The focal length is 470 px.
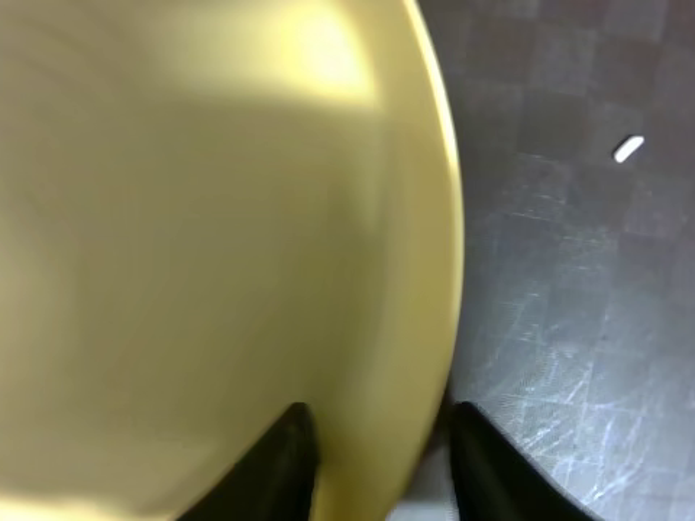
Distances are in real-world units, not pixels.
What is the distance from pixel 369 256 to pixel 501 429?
0.155ft

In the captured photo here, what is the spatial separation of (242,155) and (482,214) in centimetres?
4.8

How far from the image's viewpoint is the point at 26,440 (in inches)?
3.84

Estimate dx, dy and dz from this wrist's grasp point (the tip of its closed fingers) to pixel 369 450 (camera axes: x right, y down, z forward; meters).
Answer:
(-0.001, 0.003, -0.004)

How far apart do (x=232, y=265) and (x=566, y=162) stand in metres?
0.068

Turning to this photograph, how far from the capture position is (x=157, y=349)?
0.310 ft

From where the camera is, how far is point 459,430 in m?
0.082

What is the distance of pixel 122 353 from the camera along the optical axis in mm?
95

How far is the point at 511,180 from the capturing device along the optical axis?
0.091 metres

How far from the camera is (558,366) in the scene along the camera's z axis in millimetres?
96

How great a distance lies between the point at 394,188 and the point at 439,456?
0.058 metres

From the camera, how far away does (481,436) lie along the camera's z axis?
0.245 feet

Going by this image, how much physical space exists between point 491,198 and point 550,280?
0.068 ft

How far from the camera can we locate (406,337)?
0.087 m

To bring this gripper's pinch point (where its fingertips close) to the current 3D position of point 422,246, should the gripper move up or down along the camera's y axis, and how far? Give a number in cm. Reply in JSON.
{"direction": "up", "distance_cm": 3.6}

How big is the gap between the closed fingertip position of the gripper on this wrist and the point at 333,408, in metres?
0.010

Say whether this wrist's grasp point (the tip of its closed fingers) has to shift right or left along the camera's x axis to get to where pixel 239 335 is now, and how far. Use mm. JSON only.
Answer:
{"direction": "left", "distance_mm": 26}

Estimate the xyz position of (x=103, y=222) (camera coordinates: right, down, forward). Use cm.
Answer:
(-4.6, -0.7, 9.2)

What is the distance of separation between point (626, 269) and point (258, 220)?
7.5 centimetres

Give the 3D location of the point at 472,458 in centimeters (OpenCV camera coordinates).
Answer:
(2.0, 3.1, 7.2)

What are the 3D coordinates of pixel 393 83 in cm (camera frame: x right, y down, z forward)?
(0.8, -3.1, 8.2)

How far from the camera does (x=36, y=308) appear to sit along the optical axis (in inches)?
3.72
